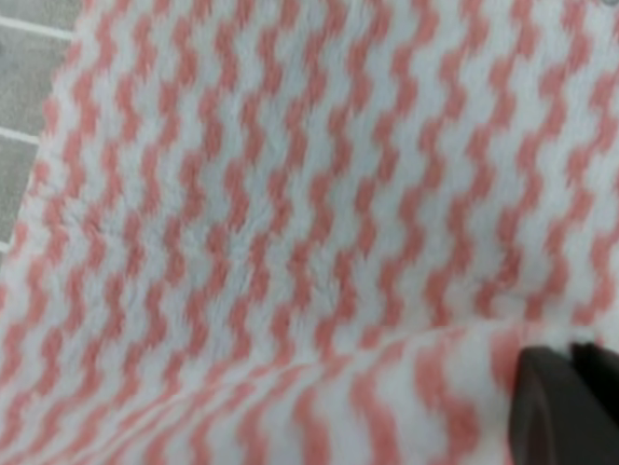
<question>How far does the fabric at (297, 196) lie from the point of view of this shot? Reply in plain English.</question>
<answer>The fabric at (297, 196) appears at a camera distance of 8.4 in.</answer>
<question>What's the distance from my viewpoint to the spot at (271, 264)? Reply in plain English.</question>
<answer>Seen from the camera, the spot at (271, 264) lies at a depth of 8.3 in.</answer>
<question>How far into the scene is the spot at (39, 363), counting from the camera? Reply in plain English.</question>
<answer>The spot at (39, 363) is at a depth of 8.4 in.</answer>
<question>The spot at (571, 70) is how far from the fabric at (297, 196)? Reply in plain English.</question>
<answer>The fabric at (297, 196) and the spot at (571, 70) are 3.6 in apart.</answer>
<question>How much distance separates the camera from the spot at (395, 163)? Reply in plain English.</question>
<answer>From the lens, the spot at (395, 163) is about 8.3 in away.</answer>
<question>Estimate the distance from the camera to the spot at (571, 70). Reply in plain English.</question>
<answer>From the viewpoint of this photo, the spot at (571, 70) is 8.1 in away.</answer>
